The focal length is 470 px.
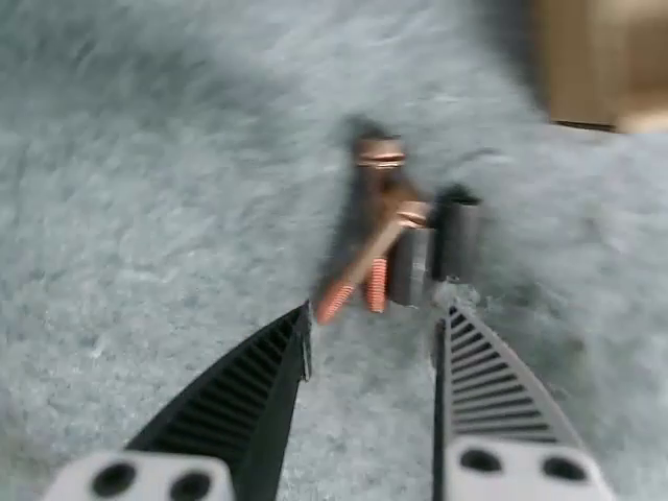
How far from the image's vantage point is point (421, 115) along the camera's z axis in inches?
7.40

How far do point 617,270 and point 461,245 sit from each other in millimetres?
73

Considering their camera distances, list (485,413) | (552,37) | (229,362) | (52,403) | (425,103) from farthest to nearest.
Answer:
(52,403), (425,103), (552,37), (229,362), (485,413)

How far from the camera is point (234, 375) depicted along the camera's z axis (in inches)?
4.15

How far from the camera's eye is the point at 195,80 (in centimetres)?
18.4

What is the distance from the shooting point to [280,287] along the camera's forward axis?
208mm

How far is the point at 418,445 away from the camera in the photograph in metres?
0.231

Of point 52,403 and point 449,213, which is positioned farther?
point 52,403

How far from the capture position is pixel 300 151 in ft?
0.628

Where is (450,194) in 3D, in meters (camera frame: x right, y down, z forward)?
(0.048, -0.023, 0.196)

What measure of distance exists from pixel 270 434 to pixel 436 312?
5.03 inches

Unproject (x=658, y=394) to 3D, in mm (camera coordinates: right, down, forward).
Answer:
(152, 68, 222)

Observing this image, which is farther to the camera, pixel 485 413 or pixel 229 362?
pixel 229 362

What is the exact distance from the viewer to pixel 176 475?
0.075 metres

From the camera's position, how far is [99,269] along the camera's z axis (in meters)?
0.205

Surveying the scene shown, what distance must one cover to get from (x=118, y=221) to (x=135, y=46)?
0.230 feet

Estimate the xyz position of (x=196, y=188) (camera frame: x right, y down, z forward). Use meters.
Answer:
(-0.057, -0.026, 0.195)

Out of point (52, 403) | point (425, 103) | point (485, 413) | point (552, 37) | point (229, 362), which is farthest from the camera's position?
point (52, 403)

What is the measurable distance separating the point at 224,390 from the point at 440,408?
4.5cm

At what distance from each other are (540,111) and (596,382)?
128 mm

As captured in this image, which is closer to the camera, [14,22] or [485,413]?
[485,413]

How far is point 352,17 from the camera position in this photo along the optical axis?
179mm

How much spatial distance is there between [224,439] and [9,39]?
18.1 cm
